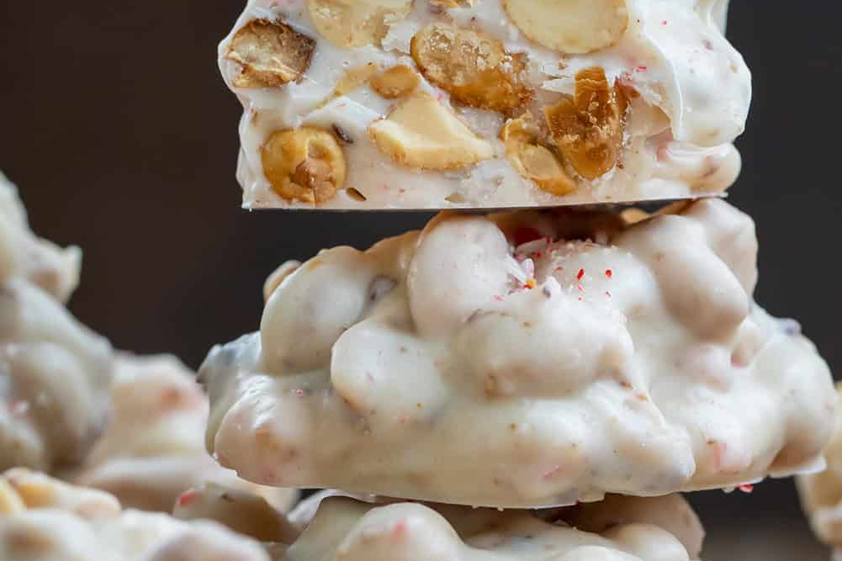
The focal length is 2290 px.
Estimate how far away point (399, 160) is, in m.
0.189
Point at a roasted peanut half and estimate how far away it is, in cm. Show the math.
Location: (569, 10)
Edges: (501, 2), (627, 16)
Size in pixels = √((627 - 501)² + (16 - 2)²) = 127 px
Actual size ≈ 1.1 cm
Depth = focal length · actual size / size in pixels = 2290 · 1.1 / 127 = 19.8 cm
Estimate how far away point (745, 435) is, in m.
0.193
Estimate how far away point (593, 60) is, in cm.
19.1
